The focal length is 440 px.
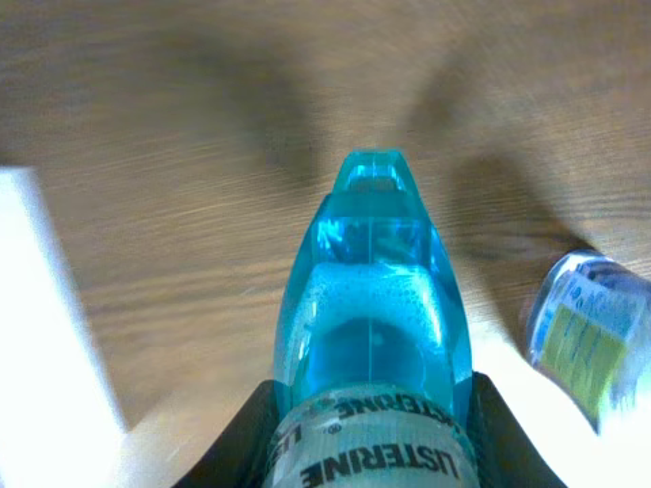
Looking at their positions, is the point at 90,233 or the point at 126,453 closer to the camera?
the point at 90,233

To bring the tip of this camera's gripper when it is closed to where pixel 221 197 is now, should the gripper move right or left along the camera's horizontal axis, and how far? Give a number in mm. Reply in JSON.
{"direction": "left", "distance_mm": 69}

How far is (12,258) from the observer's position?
27.0cm

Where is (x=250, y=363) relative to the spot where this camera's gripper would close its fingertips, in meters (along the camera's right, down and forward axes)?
(-0.054, 0.045, 0.199)

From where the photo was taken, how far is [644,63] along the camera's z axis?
24.8 cm

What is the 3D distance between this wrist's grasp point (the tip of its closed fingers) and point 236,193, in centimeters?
20.3

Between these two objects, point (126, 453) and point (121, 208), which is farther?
point (126, 453)

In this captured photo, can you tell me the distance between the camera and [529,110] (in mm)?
257

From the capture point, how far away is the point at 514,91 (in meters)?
0.256

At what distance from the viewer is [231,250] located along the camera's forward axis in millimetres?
283

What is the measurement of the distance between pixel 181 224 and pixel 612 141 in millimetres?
270

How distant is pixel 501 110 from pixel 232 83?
0.162 meters

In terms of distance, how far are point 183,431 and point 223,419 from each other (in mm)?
29

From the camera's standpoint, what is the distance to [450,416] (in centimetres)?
7.3

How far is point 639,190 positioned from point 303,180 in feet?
0.680

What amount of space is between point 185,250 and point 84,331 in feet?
0.291

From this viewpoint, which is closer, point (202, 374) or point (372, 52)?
point (372, 52)

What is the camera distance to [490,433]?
0.067 meters

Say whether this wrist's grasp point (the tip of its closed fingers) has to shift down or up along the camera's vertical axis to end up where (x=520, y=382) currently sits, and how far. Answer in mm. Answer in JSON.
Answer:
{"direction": "down", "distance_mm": 57}

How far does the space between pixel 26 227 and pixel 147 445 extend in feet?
0.538

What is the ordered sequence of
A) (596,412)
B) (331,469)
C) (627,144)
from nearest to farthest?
(331,469), (596,412), (627,144)

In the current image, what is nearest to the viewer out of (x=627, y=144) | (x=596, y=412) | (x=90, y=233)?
(x=596, y=412)

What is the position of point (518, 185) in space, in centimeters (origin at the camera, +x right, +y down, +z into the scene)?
(11.9, -3.6, 26.4)

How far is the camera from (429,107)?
0.856 ft

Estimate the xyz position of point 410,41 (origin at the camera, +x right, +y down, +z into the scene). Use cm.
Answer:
(5.0, -11.9, 25.6)

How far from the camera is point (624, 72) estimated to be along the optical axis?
0.818 ft

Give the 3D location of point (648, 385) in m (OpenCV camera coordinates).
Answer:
(0.130, 0.057, 0.169)
